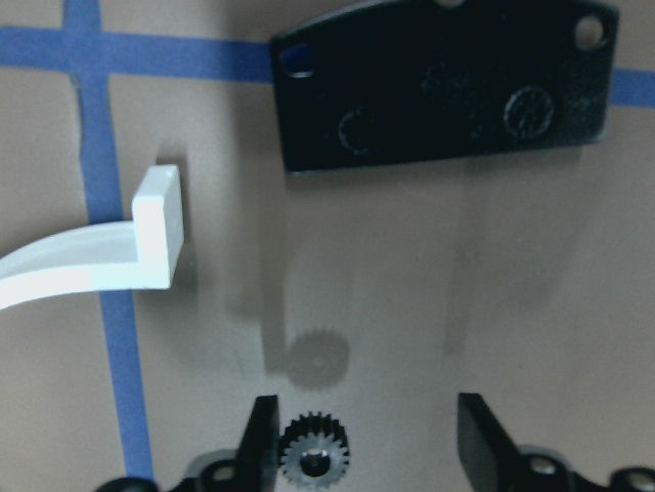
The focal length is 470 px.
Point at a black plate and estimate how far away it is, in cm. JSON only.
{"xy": [441, 87], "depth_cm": 12.0}
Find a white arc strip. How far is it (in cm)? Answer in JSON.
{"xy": [101, 252], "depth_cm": 12.3}
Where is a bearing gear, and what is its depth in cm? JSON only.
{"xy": [314, 459], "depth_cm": 15.0}
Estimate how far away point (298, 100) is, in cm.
11.9
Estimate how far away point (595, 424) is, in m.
0.19
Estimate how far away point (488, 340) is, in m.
0.17
